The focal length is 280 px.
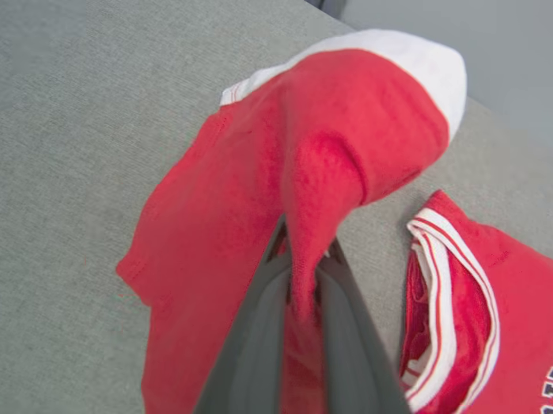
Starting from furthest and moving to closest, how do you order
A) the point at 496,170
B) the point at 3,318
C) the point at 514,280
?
the point at 496,170, the point at 514,280, the point at 3,318

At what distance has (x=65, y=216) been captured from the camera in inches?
7.61

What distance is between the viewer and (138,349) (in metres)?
0.186

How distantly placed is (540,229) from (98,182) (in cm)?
39.4

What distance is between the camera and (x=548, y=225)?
0.260 m

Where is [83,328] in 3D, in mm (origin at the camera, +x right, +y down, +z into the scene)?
(-120, 75, 184)

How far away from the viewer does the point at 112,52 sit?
0.223 m

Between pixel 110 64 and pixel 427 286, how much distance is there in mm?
290

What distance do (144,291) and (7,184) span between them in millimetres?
116

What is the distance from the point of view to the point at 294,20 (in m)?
0.269

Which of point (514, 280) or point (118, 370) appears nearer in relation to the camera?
point (118, 370)

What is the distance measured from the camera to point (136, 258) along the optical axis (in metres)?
0.184

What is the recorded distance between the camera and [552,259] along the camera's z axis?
23.1 centimetres

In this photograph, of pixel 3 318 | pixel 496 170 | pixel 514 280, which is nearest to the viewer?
pixel 3 318

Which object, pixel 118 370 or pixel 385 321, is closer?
pixel 118 370

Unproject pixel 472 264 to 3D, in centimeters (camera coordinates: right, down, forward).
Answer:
(14.9, 4.4, 19.9)

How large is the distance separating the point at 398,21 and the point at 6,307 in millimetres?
628

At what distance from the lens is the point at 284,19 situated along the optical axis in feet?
0.872

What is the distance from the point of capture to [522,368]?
19.3cm

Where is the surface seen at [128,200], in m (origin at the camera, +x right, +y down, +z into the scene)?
(-0.099, -0.004, 0.200)

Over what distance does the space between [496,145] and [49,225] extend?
0.398 m

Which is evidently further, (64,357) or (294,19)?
(294,19)

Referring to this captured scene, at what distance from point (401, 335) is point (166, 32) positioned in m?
0.306
